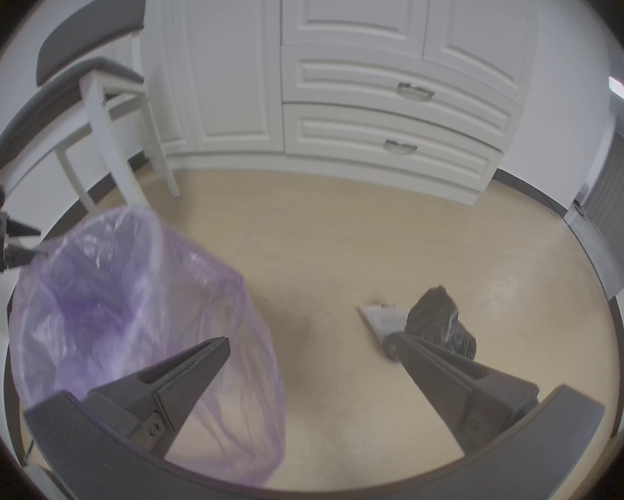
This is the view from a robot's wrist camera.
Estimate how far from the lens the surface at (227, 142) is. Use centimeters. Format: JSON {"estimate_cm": 61.2}
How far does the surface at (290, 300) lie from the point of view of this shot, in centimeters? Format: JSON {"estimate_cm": 34.4}
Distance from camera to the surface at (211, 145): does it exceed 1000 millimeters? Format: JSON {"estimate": false}
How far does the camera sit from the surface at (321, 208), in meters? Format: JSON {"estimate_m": 0.538}
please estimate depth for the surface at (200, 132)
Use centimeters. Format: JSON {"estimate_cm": 58.0}
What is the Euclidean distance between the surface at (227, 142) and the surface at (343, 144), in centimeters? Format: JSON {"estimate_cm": 44.6}
